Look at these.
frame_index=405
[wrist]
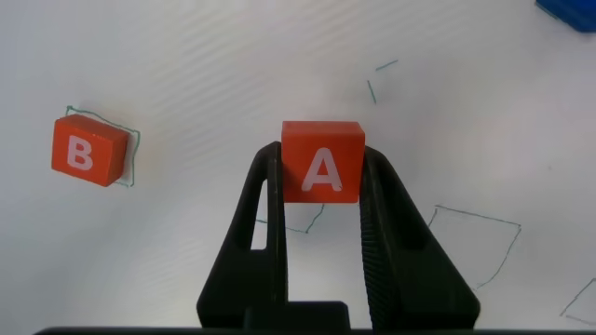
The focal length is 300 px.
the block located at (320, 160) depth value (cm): 11.0
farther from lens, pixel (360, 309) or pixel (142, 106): pixel (360, 309)
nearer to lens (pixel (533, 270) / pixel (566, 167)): pixel (566, 167)
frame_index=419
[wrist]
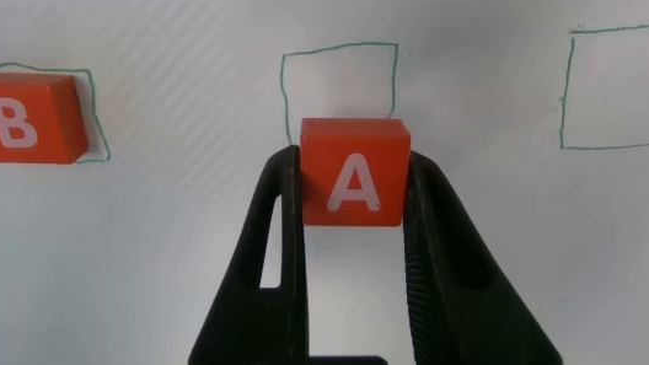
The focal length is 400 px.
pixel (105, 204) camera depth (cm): 16.3
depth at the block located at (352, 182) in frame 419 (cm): 11.2
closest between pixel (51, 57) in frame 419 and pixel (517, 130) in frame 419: pixel (51, 57) in frame 419
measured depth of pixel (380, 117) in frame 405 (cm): 16.0
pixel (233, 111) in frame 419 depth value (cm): 15.0
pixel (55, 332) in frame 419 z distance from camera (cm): 19.1
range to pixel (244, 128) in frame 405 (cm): 16.4
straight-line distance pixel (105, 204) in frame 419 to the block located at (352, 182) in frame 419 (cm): 11.2
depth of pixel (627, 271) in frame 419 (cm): 19.9
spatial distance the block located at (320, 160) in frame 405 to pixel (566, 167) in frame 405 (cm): 15.7
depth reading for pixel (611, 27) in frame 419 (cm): 14.6
